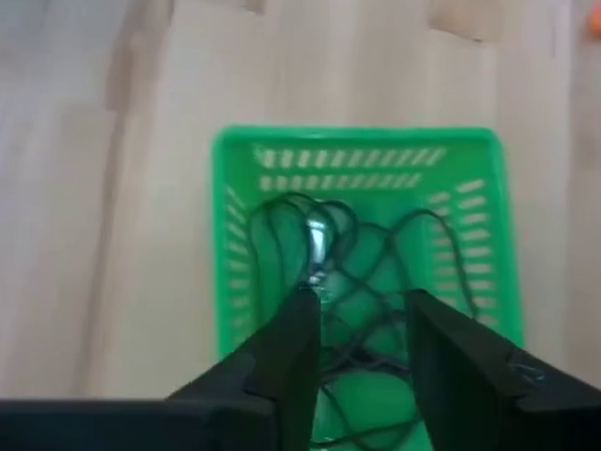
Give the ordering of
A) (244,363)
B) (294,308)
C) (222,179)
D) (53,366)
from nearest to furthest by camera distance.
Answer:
1. (244,363)
2. (294,308)
3. (222,179)
4. (53,366)

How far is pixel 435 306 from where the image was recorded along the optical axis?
9.3 cm

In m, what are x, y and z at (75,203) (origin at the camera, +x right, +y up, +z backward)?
(-0.101, 0.010, -0.201)

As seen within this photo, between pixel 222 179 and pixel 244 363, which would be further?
pixel 222 179

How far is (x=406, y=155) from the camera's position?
0.177m

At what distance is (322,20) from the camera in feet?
0.750

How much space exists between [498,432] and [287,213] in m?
0.157

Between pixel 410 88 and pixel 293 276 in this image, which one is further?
pixel 410 88

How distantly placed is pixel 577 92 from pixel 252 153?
20.0cm

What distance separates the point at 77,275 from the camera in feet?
0.648

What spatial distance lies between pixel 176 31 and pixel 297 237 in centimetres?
11.7

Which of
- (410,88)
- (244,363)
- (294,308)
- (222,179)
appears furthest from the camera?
(410,88)

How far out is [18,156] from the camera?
201 millimetres

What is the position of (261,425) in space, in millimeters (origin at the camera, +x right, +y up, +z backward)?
(-4, -21, -46)

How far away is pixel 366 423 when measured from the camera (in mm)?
201

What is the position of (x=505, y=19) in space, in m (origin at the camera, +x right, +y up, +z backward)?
(0.117, 0.117, -0.244)

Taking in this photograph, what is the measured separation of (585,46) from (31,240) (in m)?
0.311

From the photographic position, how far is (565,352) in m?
0.222

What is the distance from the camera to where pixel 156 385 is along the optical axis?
0.642ft

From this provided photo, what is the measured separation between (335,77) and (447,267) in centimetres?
11.1

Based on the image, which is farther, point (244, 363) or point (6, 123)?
point (6, 123)

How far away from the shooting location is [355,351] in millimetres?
203

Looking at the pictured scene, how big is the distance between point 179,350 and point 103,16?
161 millimetres
